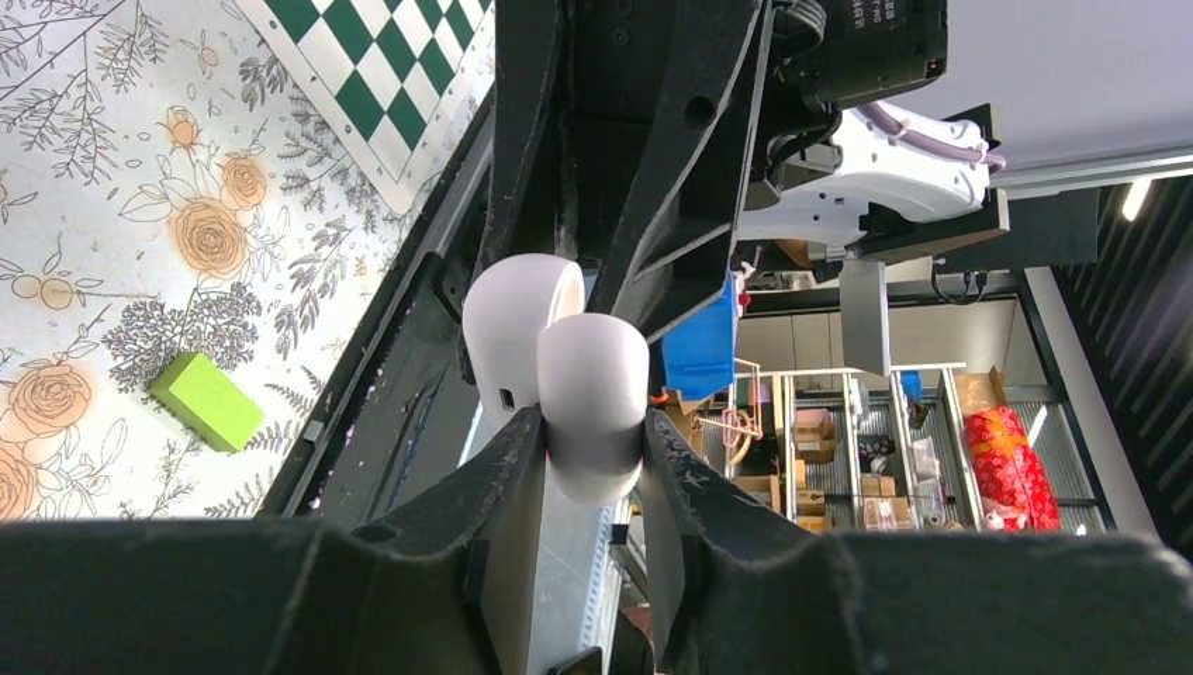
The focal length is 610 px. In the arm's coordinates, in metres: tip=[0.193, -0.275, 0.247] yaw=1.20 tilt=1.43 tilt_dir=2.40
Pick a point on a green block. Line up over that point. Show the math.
Green block: at (196, 393)
Where the gripper would land: (15, 455)
Error right in the image: about 0.056 m
Error up in the image: about 0.036 m
Image right, in the arm's axes = (cos(yaw), sin(yaw)) = (cos(1.20), sin(1.20)) = (0.362, 0.932)
Image up, in the arm's axes = (-sin(yaw), cos(yaw)) = (-0.932, 0.362)
Move = error right * image right + error up * image up = 0.056 * (0.362, 0.932) + 0.036 * (-0.932, 0.362) = (-0.013, 0.065) m
Goal = tip + move = (0.193, -0.275) + (-0.013, 0.065) = (0.180, -0.210) m
Distance to move = sqrt((-0.013)^2 + 0.065^2) = 0.066 m
Lined up before moving (within 0.02 m)? 0.066 >= 0.02, so no
